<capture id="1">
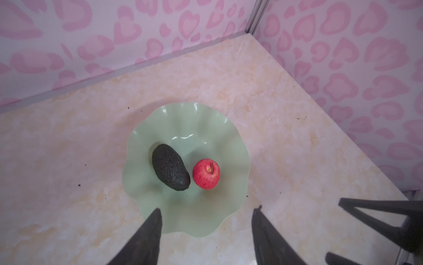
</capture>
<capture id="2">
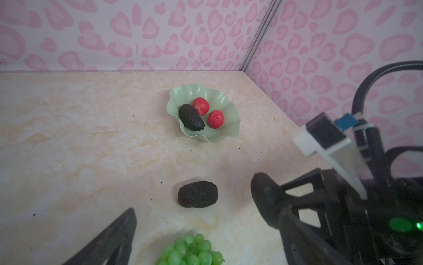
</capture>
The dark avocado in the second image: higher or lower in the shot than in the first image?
higher

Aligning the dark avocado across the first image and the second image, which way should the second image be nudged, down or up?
down

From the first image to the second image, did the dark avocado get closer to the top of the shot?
yes

